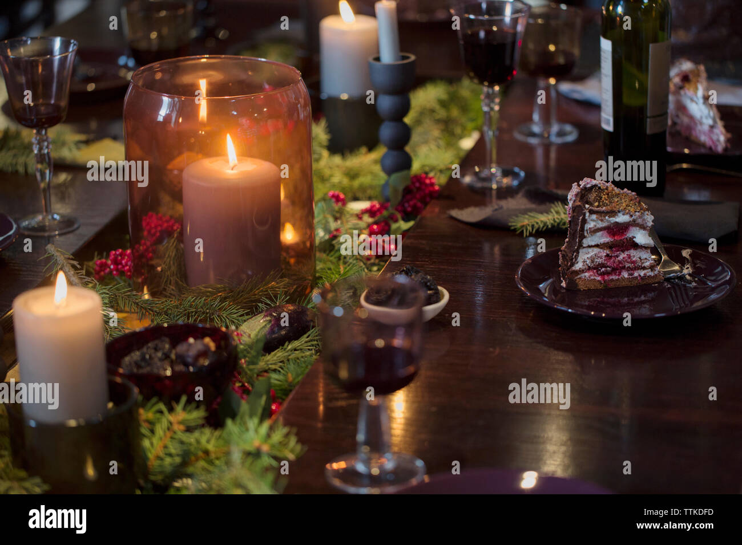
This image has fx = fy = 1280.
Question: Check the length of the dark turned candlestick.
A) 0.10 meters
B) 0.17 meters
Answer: B

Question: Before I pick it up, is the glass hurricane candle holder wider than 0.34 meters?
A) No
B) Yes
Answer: A

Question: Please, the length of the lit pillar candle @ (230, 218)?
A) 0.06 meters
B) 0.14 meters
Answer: B

